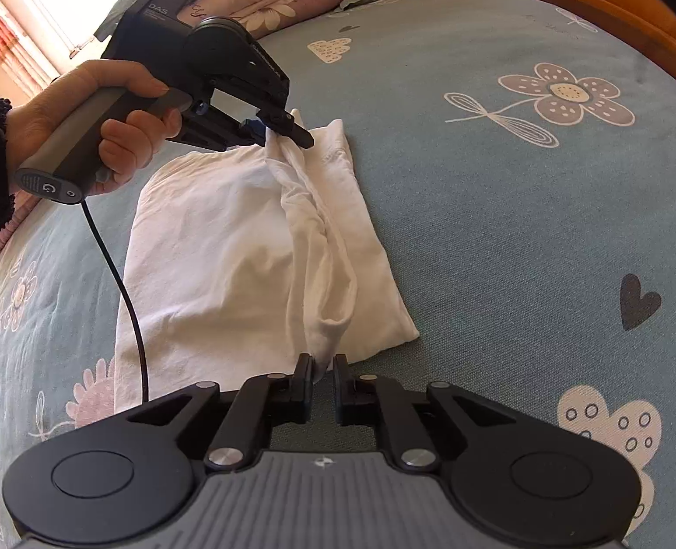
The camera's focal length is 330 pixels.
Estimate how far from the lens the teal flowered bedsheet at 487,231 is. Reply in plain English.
From where the picture was taken, the teal flowered bedsheet at 487,231 is about 7 inches away.
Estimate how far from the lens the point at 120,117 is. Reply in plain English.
From where the picture was taken, the point at 120,117 is about 5 inches away.
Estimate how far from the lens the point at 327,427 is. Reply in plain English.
From where the picture was taken, the point at 327,427 is about 6 inches away.
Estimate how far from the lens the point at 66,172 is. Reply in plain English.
From where the picture was taken, the point at 66,172 is about 5 inches away.
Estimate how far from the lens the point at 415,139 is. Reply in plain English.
From where the picture was taken, the point at 415,139 is about 10 inches away.
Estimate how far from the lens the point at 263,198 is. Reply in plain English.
From where the picture was taken, the point at 263,198 is about 9 inches away.
